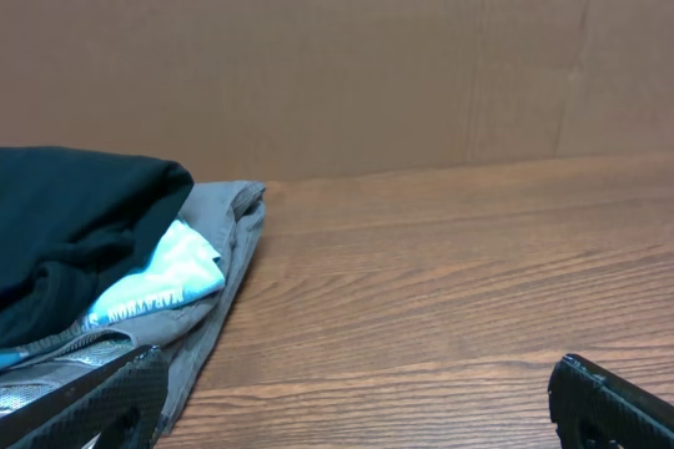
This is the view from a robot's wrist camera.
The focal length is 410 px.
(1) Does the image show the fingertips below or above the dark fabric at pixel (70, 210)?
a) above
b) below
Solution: b
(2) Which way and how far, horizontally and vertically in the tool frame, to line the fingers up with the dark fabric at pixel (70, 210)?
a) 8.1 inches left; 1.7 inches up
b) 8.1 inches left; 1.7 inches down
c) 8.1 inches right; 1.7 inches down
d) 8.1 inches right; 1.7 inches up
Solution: b
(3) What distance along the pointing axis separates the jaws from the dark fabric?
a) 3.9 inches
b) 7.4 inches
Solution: b
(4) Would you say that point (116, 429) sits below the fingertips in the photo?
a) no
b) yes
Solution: b
